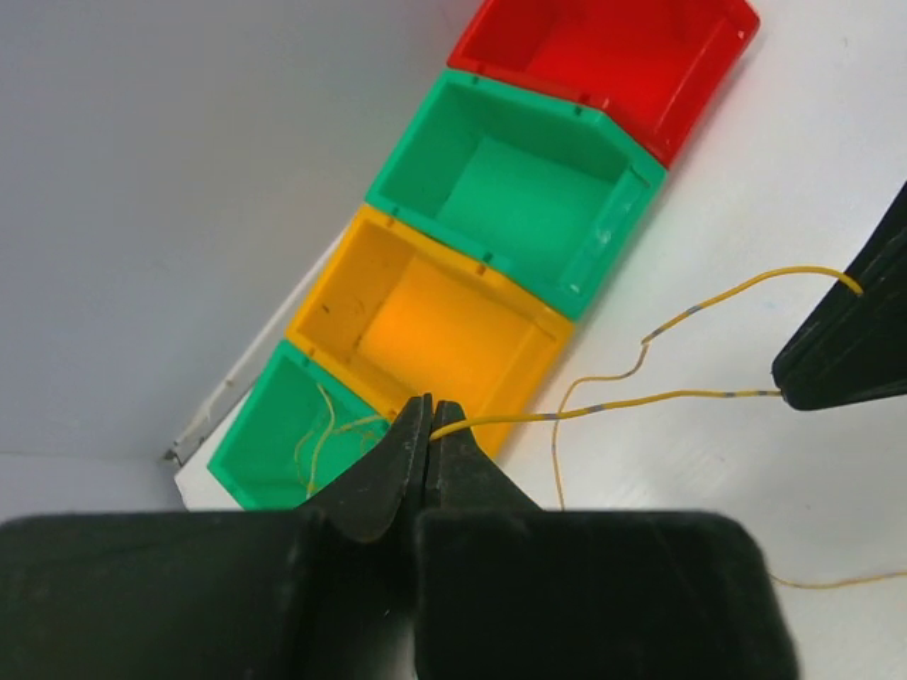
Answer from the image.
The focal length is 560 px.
[request] Roughly how long would you say the yellow bin near 404,318 is?
[reply] 7.1 inches
[request] The yellow bin near 404,318 less wide than 7.8 inches? (Y/N)
[reply] Y
[request] Looking at this photo, what's the depth of the red plastic bin near 646,63?
[reply] 16.8 inches
